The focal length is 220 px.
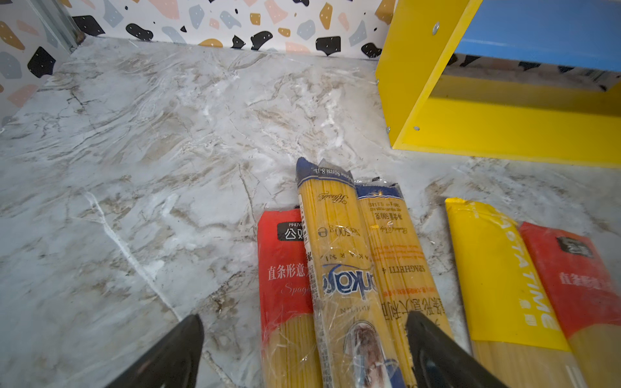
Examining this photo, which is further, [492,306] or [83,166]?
[83,166]

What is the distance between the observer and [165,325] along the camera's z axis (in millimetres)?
203

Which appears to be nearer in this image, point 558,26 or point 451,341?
point 451,341

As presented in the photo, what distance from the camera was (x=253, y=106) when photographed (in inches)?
14.43

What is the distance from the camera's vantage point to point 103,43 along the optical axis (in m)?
0.418

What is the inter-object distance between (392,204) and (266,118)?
233mm

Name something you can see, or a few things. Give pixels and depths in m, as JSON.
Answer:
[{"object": "plain blue-ended pack", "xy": [396, 255], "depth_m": 0.224}, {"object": "portrait pack", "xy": [339, 255], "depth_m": 0.195}]

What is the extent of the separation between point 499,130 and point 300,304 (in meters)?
0.432

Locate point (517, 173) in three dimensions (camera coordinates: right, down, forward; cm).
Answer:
(32.9, -4.8, 33.9)

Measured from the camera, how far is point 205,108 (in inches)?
13.94

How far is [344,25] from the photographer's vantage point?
0.460 m

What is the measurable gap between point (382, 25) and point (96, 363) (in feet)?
2.155

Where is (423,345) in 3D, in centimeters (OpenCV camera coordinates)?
(4.3, 4.8, 8.0)

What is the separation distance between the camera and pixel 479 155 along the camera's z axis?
13.71 inches

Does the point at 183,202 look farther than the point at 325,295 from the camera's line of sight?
Yes

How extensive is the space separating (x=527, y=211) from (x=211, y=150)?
0.455 meters

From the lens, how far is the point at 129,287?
0.708 ft

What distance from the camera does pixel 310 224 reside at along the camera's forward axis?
0.211m
